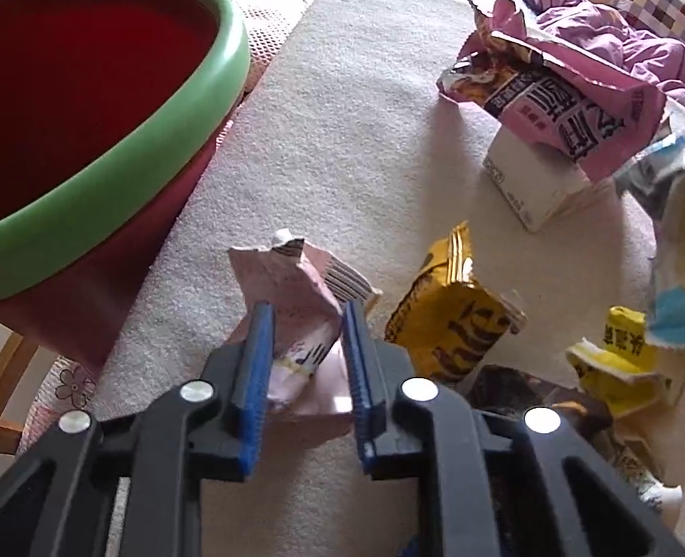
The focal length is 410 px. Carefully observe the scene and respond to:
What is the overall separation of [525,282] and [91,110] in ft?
0.987

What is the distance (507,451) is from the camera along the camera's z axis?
7.2 cm

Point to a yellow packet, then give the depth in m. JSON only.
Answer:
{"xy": [453, 318], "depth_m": 0.125}

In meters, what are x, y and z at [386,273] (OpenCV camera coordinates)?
(0.019, -0.002, 0.174)

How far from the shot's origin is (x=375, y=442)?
0.246 feet

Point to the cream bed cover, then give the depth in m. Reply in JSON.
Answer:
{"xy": [353, 126], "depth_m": 0.209}

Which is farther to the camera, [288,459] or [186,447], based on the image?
[288,459]

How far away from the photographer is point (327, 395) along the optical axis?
0.128 m

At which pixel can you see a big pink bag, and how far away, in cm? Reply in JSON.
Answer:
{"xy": [552, 88], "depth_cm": 16.1}

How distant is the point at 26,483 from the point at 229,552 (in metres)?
0.092

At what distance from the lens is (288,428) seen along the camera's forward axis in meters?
0.141

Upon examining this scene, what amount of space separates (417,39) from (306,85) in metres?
0.109

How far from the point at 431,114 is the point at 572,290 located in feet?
0.423

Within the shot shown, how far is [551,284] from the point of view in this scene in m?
0.186

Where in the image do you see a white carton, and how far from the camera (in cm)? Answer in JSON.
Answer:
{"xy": [533, 187], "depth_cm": 18.6}

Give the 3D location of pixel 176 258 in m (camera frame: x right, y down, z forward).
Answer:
(-0.069, -0.007, 0.160)

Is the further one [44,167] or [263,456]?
[44,167]

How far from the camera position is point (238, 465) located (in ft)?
0.224

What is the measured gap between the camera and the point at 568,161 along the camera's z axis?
173 millimetres

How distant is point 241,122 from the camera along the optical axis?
7.82 inches

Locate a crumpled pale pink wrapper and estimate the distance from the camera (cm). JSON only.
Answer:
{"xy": [298, 299], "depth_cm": 12.9}

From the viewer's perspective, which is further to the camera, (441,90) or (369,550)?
(441,90)
